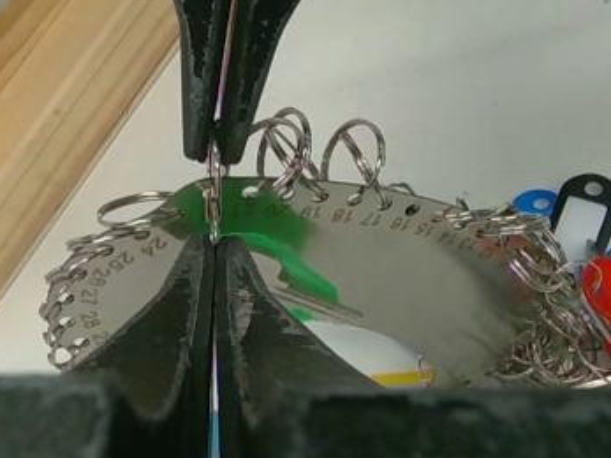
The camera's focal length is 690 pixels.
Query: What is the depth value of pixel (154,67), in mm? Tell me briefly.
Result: Pixel (154,67) has a depth from the camera of 486mm.
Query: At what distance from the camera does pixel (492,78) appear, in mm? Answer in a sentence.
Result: The distance from the camera to pixel (492,78) comes out to 329mm.
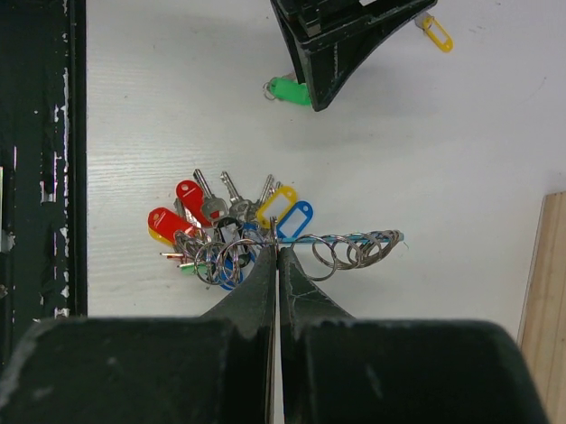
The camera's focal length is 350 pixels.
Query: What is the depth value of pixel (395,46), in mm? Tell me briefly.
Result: Pixel (395,46) has a depth from the camera of 408mm.
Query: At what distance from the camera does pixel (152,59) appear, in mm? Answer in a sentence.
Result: The distance from the camera to pixel (152,59) comes out to 335mm.
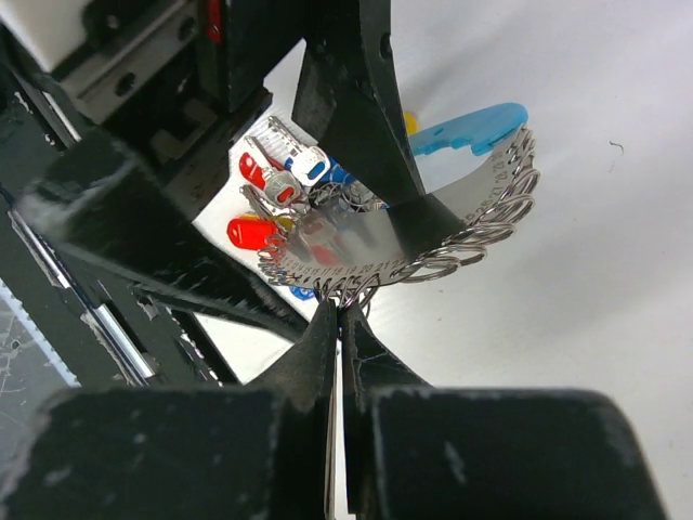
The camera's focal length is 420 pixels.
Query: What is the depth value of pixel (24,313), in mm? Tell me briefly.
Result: Pixel (24,313) has a depth from the camera of 346mm.
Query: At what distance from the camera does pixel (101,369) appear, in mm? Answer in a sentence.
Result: The distance from the camera to pixel (101,369) comes out to 346mm.
